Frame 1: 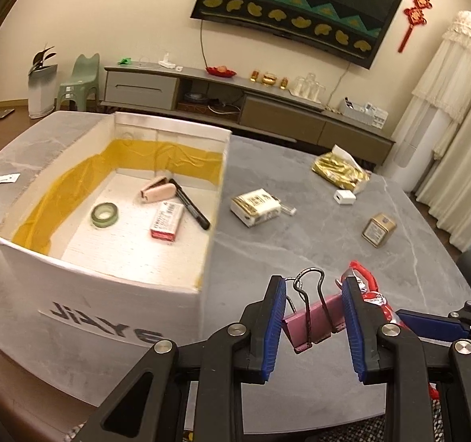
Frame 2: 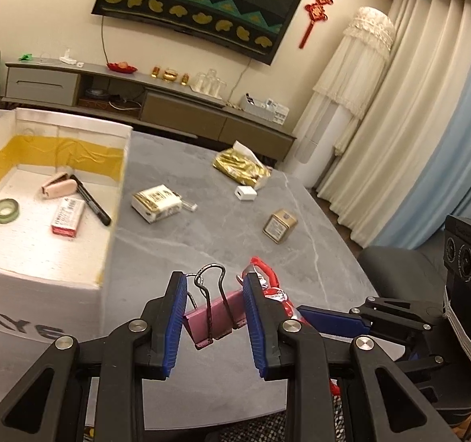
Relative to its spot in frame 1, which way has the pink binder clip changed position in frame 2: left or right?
left
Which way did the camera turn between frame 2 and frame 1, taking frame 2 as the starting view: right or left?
left
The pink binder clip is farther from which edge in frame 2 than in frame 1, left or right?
right
